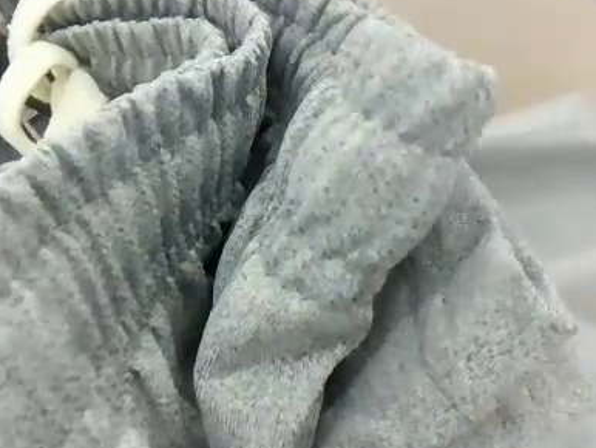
Taking depth into account, point (x=243, y=444) and the training pants near (x=275, y=258) are 1.1 inches apart.
The scene depth at the training pants near (x=275, y=258) is 3.3 inches.
The estimated depth of point (x=243, y=444) from the camera is 3.1 inches.
The distance between the camera and point (x=47, y=331) comes out to 2.9 inches.
